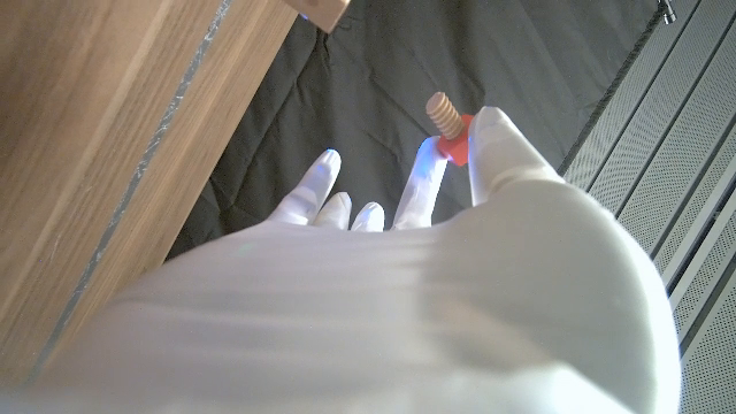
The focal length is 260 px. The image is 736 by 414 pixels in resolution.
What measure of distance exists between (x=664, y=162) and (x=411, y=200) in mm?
1972

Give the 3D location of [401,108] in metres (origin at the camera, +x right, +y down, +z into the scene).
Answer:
(0.069, -0.233, 0.603)

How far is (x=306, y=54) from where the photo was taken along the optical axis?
52.0 cm

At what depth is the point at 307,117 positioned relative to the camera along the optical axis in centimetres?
54.4

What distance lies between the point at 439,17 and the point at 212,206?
0.632 m

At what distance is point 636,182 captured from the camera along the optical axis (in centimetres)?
139.9

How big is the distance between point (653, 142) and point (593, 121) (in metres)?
1.061

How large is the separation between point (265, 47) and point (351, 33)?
198 mm

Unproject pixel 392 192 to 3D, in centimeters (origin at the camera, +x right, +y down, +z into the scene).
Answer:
(5.0, -5.3, 63.9)

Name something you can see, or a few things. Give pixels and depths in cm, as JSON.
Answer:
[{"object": "screw", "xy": [447, 123], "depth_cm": 12.5}]

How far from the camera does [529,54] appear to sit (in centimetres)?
67.7

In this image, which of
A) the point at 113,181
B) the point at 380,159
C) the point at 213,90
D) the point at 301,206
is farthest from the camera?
the point at 380,159

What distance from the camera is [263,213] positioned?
55.5 centimetres

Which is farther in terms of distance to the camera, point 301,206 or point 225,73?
point 225,73

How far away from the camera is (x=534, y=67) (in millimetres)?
689

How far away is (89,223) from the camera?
9.43 inches

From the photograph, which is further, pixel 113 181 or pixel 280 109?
pixel 280 109

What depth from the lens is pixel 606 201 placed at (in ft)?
4.602
